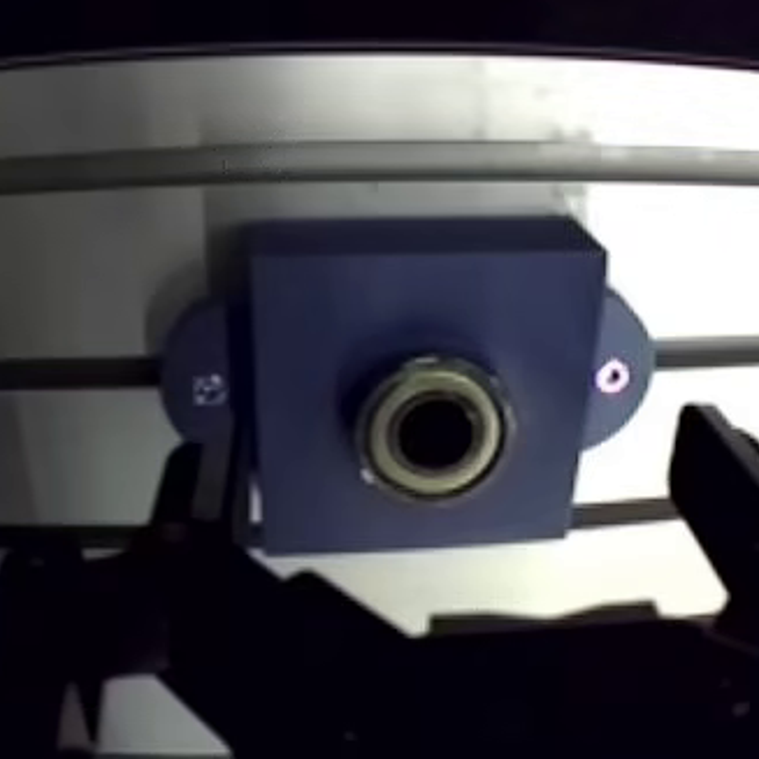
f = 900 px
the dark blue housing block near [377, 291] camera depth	180 mm
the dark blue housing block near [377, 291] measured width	74 mm
